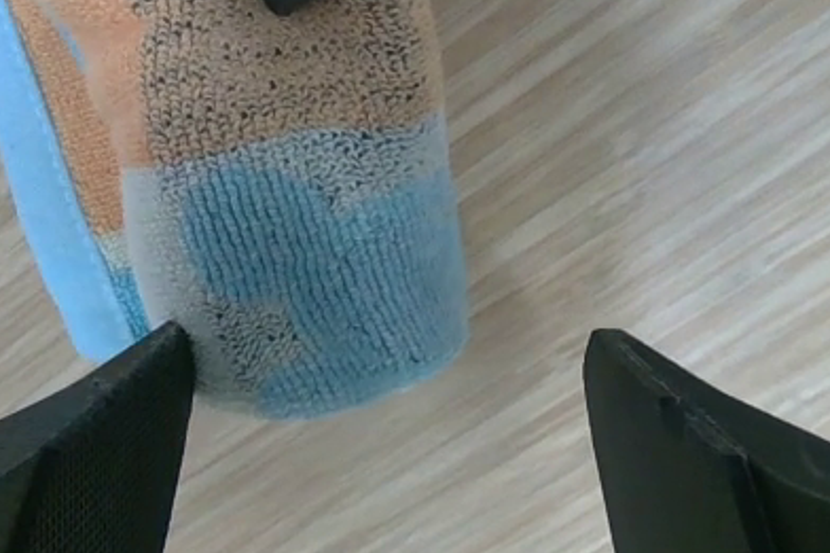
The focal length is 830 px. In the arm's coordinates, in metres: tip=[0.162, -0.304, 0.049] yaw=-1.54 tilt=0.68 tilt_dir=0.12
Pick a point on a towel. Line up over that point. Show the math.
Towel: pixel (229, 168)
Spot straight below the gripper: (398, 350)
Offset right in the picture: about -0.024 m
Offset up in the picture: about 0.035 m
Picture right, in the arm's axes = (cos(yaw), sin(yaw)) = (cos(-1.54), sin(-1.54)) = (0.031, -1.000)
Picture up, in the arm's axes = (-sin(yaw), cos(yaw)) = (1.000, 0.031)
Move = offset right * picture right + offset up * picture up = -0.024 * (0.031, -1.000) + 0.035 * (1.000, 0.031) = (0.034, 0.025) m
Target = tip + move = (0.162, -0.304) + (0.034, 0.025) = (0.196, -0.279) m
Distance to move = sqrt(0.034^2 + 0.025^2) = 0.042 m
Lined up before moving (within 0.02 m)? 0.042 >= 0.02, so no
